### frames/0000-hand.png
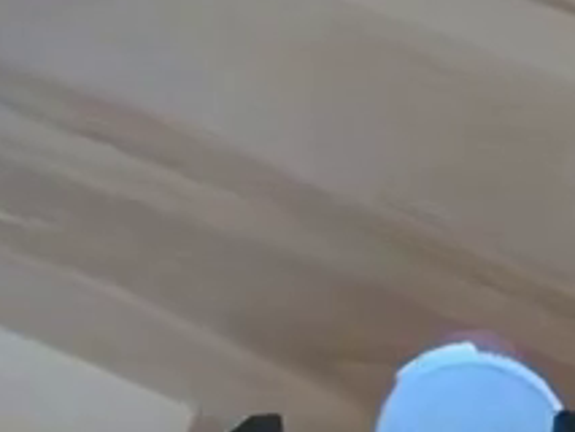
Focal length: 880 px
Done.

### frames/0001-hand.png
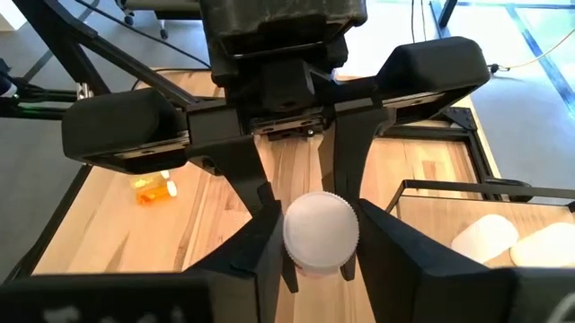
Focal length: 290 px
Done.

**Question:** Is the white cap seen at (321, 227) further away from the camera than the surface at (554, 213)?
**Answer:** No.

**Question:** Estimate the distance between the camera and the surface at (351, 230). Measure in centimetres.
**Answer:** 9.4 cm from the camera.

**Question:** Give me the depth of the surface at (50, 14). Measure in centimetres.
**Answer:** Estimated at 41.4 cm.

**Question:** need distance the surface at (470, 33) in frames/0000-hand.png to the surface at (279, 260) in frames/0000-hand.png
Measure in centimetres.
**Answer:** I get 6.0 cm.

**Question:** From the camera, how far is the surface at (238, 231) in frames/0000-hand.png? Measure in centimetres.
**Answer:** Estimated at 18.4 cm.

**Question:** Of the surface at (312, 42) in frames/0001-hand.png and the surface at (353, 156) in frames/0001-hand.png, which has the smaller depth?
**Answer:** The surface at (312, 42) in frames/0001-hand.png is nearer.

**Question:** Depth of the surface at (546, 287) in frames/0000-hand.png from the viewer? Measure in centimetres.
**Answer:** Roughly 17.4 cm from the viewpoint.

